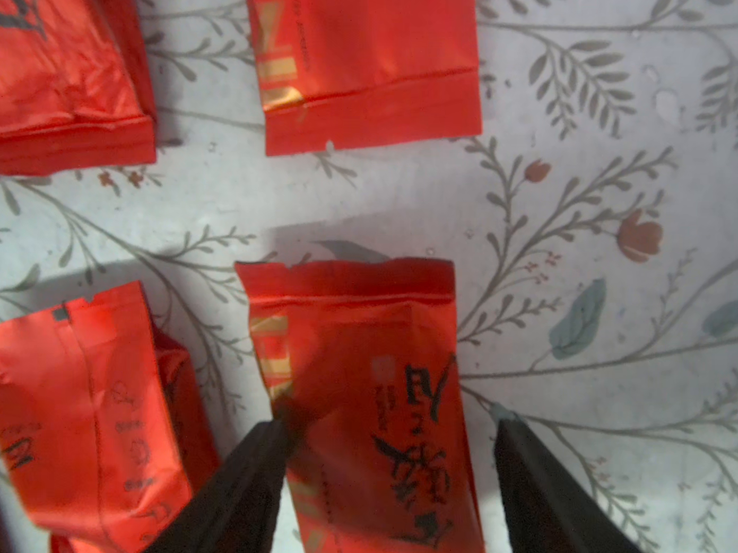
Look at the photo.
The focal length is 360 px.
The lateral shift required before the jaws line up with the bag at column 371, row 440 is 5 millimetres left.
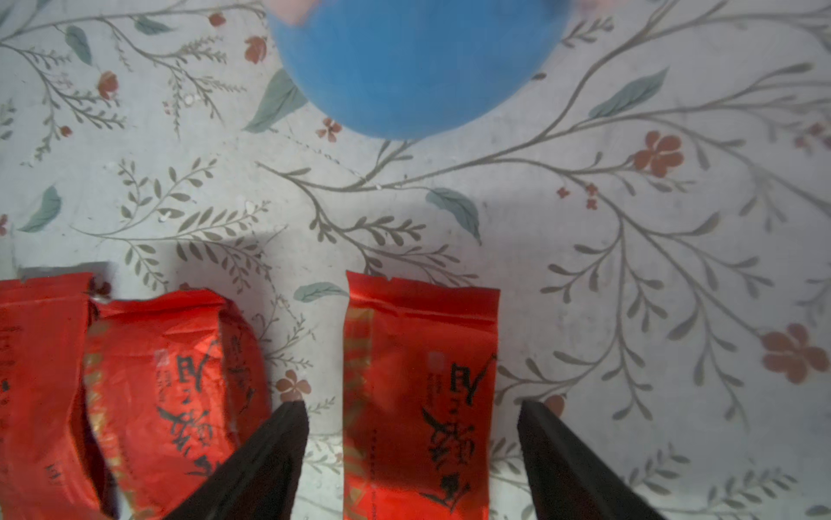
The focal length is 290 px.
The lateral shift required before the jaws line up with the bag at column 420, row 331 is 2 millimetres right.
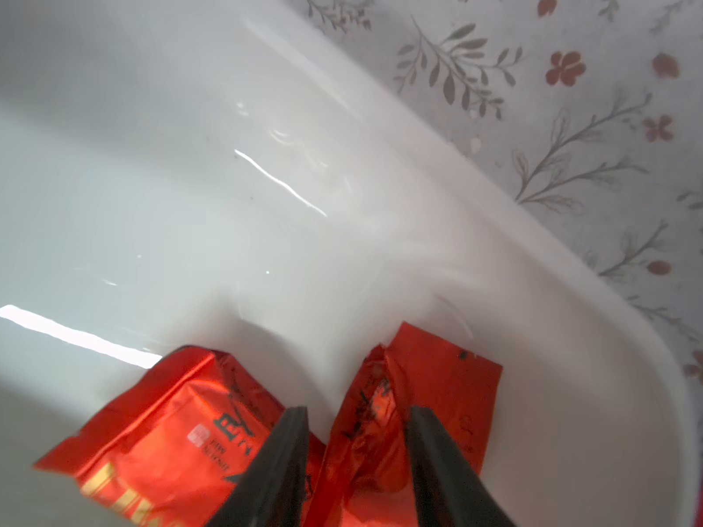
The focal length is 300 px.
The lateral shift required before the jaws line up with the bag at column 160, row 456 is 63 millimetres left.
